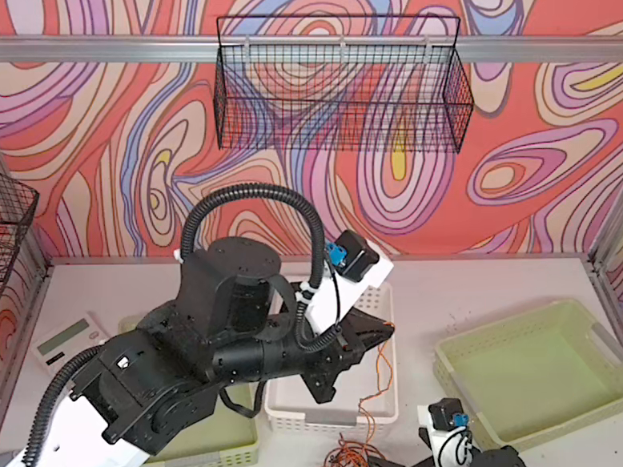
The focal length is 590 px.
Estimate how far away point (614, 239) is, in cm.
122.7
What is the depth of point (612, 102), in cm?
102.9
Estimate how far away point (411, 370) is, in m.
1.071
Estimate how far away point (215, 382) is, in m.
0.441
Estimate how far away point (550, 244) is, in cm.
128.8
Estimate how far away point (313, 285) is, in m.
0.481
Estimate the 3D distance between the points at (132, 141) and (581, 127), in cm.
81.7
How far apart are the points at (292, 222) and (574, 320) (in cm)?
57.3
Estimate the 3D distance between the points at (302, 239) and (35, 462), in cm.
91.4
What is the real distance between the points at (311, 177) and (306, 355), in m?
0.708
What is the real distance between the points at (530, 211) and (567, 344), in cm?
29.1
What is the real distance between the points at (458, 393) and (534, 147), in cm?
49.1
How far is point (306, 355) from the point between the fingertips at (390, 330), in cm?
11.7
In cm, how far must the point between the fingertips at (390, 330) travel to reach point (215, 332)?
21.1
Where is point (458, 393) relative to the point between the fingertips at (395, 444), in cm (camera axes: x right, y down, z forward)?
13.1, -4.5, 16.6
